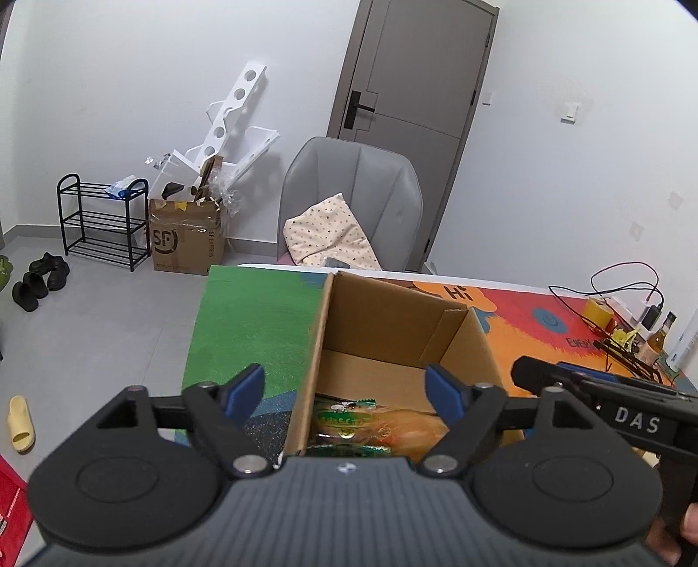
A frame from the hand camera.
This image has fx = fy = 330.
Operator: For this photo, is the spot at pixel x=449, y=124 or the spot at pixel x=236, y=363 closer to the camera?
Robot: The spot at pixel x=236, y=363 is nearer.
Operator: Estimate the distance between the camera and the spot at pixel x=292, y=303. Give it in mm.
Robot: Approximately 448 millimeters.
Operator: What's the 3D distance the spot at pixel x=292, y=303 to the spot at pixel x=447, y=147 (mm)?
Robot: approx 1908 millimeters
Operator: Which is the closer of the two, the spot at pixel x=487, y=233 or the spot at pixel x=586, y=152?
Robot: That's the spot at pixel x=586, y=152.
